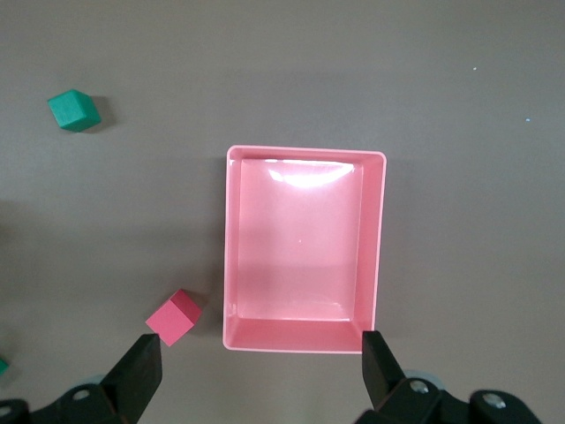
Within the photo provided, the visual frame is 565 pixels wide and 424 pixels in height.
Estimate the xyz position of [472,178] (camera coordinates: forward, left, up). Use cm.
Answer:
(61.8, -34.2, 6.3)

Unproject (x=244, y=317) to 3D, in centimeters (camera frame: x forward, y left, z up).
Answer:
(63.9, 7.4, -19.5)

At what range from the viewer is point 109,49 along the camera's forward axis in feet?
1.922

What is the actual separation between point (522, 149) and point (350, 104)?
0.323 meters

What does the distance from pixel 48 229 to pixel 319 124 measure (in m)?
0.526

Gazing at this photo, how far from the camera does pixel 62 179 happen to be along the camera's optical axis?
60.9 cm

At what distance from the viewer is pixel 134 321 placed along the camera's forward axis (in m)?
0.639

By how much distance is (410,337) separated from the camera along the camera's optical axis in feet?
2.130

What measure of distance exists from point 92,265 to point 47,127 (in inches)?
10.15

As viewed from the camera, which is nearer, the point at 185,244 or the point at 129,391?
the point at 129,391

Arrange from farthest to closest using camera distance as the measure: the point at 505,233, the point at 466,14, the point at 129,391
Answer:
the point at 505,233 > the point at 466,14 > the point at 129,391

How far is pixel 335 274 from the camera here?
632 millimetres

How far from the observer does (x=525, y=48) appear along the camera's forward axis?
1.948 feet

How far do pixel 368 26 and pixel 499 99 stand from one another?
267 mm

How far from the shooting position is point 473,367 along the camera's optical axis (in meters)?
0.657

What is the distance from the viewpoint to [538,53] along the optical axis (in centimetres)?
59.5

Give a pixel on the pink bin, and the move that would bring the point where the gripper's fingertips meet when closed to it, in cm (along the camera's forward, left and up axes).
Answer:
(305, 348), offset (38.4, -4.5, -15.7)

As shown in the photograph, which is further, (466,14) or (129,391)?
(466,14)
